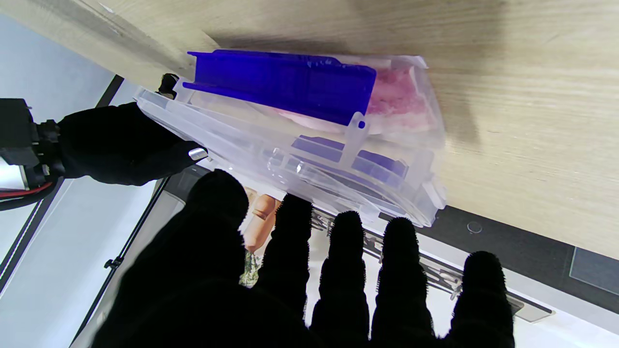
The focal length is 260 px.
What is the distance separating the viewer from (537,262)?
1.327ft

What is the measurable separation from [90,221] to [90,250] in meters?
0.12

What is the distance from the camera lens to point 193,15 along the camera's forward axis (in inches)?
7.26

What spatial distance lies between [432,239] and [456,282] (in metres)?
0.08

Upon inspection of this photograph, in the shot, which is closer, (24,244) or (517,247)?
(517,247)

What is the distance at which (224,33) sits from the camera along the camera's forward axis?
0.629ft

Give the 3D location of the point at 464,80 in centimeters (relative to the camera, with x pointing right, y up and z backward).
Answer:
(7.3, 4.7, -13.2)

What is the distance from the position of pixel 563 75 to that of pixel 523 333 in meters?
0.43

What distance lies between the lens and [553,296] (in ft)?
1.25

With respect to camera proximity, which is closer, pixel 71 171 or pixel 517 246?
pixel 71 171

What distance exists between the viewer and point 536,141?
157 mm

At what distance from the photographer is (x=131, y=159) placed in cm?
26.1

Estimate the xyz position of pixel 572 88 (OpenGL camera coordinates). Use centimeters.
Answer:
(10.5, 3.5, -10.6)

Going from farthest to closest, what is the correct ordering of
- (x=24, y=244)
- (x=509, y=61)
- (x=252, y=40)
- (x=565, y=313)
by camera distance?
1. (x=24, y=244)
2. (x=565, y=313)
3. (x=252, y=40)
4. (x=509, y=61)

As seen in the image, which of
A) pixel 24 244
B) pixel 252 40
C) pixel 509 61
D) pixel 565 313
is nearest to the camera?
pixel 509 61

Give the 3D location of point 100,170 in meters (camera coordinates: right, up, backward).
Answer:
(-0.210, 0.004, -0.253)

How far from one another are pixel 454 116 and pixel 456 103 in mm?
18

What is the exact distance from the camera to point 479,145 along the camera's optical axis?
191 mm

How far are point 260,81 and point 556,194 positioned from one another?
253 millimetres

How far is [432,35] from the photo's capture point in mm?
111

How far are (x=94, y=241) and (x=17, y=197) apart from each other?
1.08m

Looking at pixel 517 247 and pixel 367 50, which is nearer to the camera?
pixel 367 50

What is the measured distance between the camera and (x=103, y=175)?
256mm
